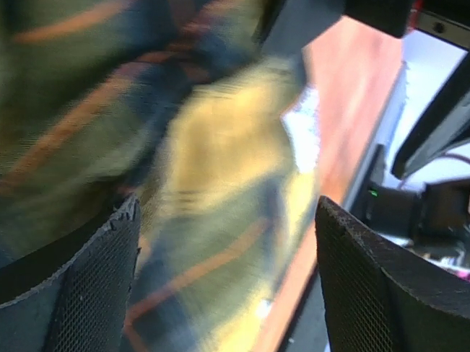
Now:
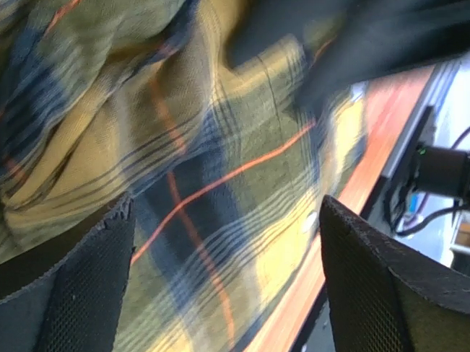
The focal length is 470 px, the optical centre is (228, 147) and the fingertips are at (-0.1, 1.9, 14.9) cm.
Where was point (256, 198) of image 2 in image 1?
[205, 300]
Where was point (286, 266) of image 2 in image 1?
out of view
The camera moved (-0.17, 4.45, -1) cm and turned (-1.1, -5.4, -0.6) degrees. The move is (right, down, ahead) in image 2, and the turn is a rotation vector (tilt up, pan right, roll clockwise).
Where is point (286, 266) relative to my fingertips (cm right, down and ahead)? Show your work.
In image 1: out of view, so can't triangulate
Depth by eye: about 27.0 cm
Right of the camera = (x - centre x) * depth / focal length = (286 - 228) * 27.0 / 470 = 3.3 cm
Down from the camera = (y - centre y) * depth / focal length = (266 - 147) * 27.0 / 470 = 6.8 cm
From the fingertips = (right, down, depth) - fingertips = (3.3, 6.8, 27.0) - (-0.1, 1.9, 14.9) = (3.4, 4.9, 12.1) cm
Between the fingers? no
